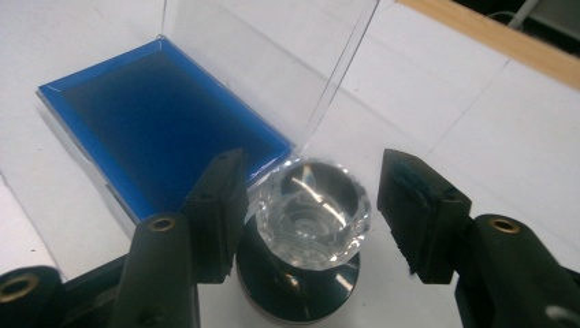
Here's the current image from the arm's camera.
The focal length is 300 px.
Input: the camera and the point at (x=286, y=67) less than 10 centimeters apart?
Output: No.
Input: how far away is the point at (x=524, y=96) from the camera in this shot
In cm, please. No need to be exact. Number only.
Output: 23
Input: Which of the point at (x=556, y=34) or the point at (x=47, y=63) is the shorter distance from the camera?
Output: point at (x=47, y=63)
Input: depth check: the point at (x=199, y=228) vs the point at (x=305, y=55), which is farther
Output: point at (x=305, y=55)
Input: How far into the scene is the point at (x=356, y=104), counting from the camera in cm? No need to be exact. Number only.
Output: 21
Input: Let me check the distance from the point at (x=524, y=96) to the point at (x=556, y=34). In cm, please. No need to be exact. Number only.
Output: 149
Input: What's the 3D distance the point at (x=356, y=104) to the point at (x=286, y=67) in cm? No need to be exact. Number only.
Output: 6
